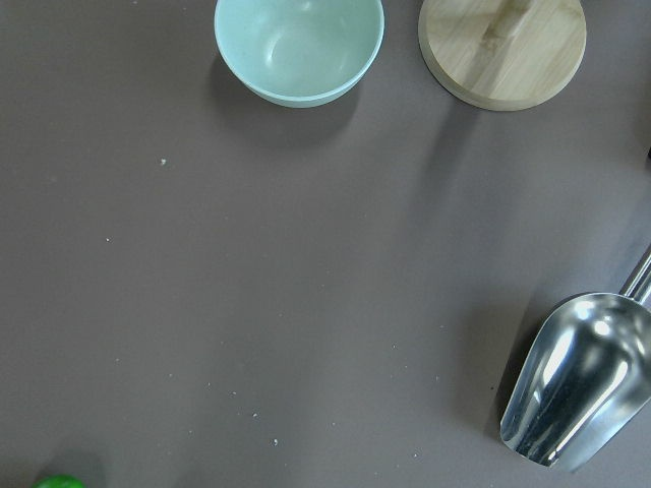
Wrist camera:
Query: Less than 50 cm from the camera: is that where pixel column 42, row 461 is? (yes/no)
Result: Yes
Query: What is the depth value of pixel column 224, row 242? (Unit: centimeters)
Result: 40.5 cm
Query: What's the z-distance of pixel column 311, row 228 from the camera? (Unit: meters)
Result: 0.406 m
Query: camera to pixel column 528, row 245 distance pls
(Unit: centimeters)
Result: 40.4 cm
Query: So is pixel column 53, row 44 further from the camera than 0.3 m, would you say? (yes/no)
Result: Yes
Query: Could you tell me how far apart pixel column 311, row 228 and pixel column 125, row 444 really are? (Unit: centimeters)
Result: 23.4 cm
